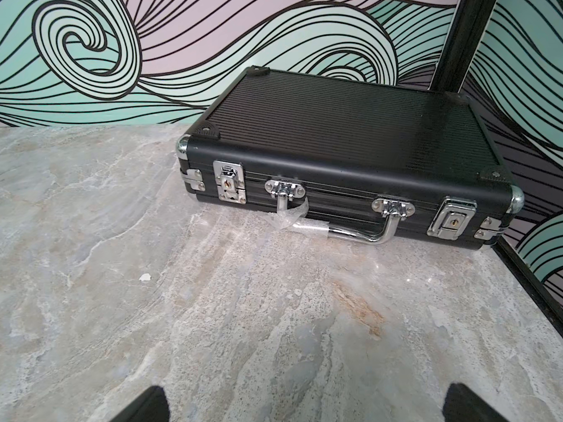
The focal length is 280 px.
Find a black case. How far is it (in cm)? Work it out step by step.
Location: (363, 141)
Edge pixels: (188, 129), (511, 177)
Span in the image = √((511 - 188)² + (177 - 129)²) = 327 px
True span ≈ 29.0 cm
Distance = focal length × true span / span in the image = 280 × 29.0 / 327 = 24.8 cm
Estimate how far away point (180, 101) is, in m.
0.405
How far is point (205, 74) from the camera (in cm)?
39.4
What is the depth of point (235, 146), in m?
0.251
